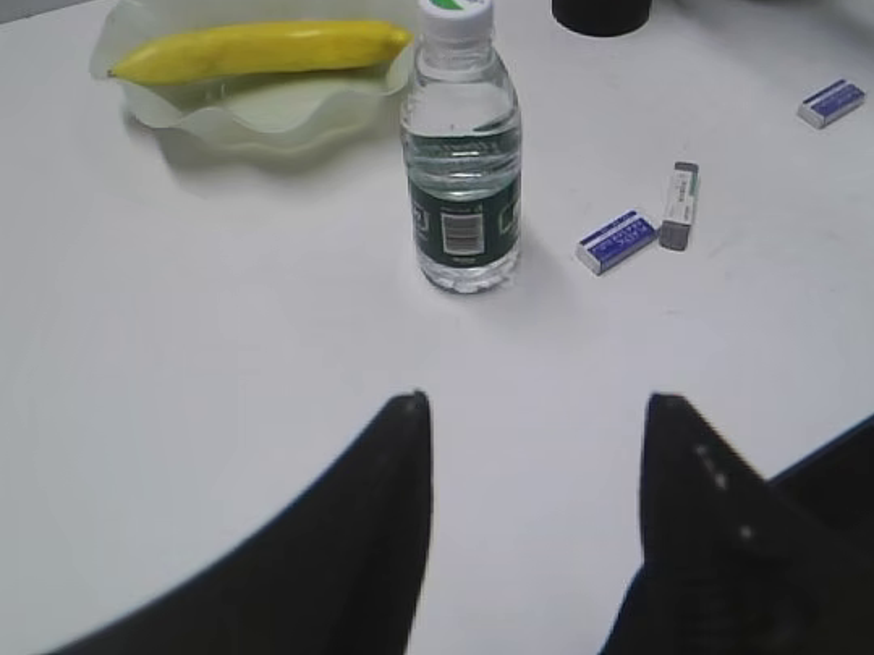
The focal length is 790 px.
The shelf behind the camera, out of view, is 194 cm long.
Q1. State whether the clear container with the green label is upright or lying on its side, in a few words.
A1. It is upright.

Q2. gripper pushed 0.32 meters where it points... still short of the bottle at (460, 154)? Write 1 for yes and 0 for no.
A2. 0

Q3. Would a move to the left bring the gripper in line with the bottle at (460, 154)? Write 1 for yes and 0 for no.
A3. 1

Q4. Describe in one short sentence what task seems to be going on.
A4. A gripper seems to be getting ready to pick up something from a white table.

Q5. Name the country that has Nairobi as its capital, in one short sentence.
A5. Nairobi is the capital of Kenya.

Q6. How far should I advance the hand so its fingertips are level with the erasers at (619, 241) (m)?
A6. 0.324

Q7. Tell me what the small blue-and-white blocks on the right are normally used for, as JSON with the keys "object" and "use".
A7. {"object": "eraser", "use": "rubbing out pencil marks"}

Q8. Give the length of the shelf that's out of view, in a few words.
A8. 194 cm

